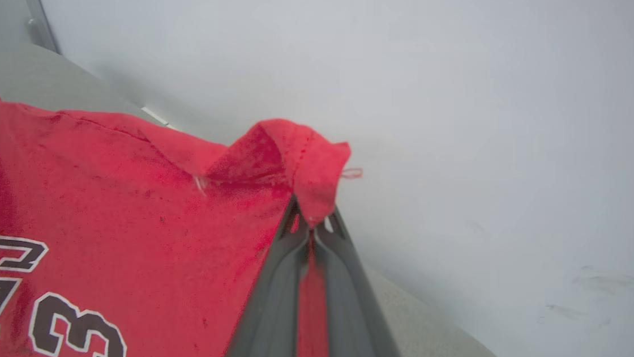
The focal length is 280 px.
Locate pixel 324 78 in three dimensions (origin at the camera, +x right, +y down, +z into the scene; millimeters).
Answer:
(11, -152, 424)

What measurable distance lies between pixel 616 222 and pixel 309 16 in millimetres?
483

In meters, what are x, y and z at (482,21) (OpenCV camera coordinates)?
(0.181, -0.172, 0.304)

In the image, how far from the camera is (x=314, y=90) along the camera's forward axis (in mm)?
442

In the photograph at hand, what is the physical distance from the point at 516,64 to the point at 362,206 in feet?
1.027

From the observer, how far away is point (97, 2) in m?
0.561

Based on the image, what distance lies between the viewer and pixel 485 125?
0.358 m

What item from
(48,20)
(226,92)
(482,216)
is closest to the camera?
(482,216)

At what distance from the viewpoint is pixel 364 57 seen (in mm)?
382

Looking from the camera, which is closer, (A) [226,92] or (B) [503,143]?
(B) [503,143]

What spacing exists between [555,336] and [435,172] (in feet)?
1.241

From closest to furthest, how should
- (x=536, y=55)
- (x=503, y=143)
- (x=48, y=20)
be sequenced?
(x=536, y=55), (x=503, y=143), (x=48, y=20)

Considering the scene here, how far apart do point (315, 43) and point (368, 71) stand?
8.8cm

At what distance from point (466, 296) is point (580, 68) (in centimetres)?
41.4

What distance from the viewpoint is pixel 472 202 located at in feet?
1.391

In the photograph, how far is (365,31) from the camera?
0.364 meters

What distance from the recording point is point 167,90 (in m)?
0.605

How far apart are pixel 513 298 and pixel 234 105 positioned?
2.016 ft

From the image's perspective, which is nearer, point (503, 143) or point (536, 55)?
point (536, 55)

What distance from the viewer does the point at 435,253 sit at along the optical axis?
506mm

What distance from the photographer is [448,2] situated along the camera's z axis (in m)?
0.309

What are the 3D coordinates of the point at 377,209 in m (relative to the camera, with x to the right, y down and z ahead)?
(0.110, 0.057, 0.514)

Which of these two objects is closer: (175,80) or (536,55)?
(536,55)
